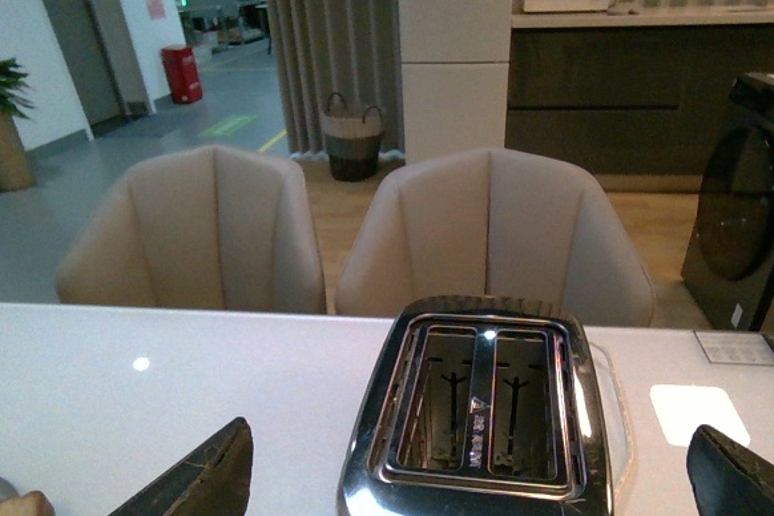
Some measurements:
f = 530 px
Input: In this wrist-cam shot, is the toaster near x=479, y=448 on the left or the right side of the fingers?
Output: right
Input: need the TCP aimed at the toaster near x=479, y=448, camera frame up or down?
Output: down
